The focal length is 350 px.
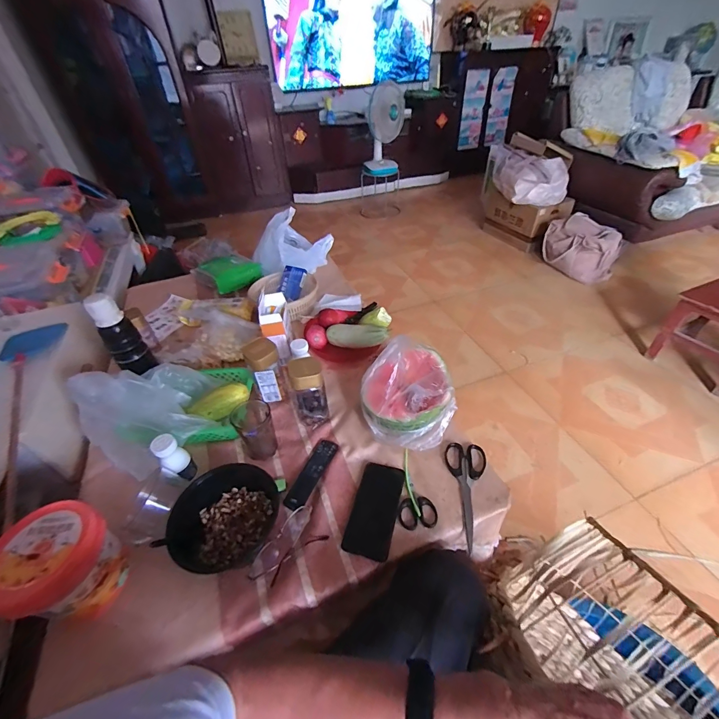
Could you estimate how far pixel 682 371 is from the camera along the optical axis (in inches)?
53.83

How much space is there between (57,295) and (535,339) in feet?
5.864

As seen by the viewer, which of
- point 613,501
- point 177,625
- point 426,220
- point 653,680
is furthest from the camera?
point 426,220

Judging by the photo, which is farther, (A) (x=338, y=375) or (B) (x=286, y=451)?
(A) (x=338, y=375)

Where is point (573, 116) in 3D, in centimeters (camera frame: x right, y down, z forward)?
(126.1, -143.1, 205.5)

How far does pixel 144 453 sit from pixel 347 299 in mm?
650

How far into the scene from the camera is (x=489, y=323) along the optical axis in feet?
5.373

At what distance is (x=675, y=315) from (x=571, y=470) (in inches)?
29.65

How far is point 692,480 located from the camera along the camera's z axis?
1057 millimetres

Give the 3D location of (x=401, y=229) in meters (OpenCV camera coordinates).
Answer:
(0.300, -0.932, 2.491)

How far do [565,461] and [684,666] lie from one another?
1.736ft

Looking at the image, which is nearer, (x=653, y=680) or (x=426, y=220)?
(x=653, y=680)

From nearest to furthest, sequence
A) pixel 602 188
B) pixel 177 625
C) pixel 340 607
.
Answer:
pixel 177 625
pixel 340 607
pixel 602 188

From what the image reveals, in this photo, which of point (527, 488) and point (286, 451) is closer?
point (286, 451)

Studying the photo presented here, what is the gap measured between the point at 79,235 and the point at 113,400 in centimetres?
92.3

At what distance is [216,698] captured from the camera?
27.0 cm

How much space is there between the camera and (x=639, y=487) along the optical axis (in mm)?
1060

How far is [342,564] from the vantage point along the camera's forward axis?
545 millimetres

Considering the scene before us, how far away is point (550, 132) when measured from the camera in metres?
2.195

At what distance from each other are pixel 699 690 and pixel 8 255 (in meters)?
1.911

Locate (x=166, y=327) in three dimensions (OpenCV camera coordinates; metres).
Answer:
(-0.590, -0.099, 1.065)

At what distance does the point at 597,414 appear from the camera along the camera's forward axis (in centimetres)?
124.3

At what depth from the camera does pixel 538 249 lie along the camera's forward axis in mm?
2062
